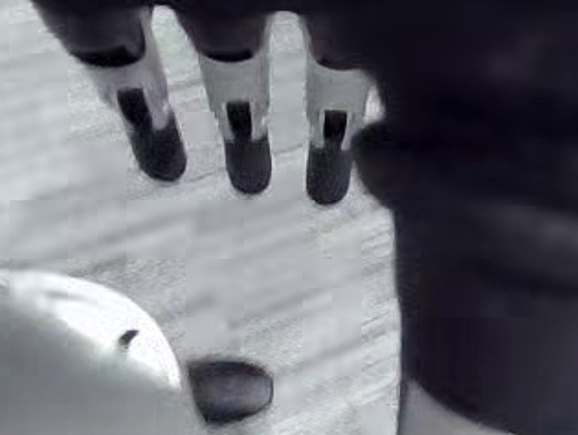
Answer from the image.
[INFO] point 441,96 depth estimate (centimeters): 5.3
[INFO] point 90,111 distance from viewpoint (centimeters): 64.5
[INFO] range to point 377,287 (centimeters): 61.2
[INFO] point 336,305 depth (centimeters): 59.9
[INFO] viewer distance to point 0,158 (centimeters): 61.6
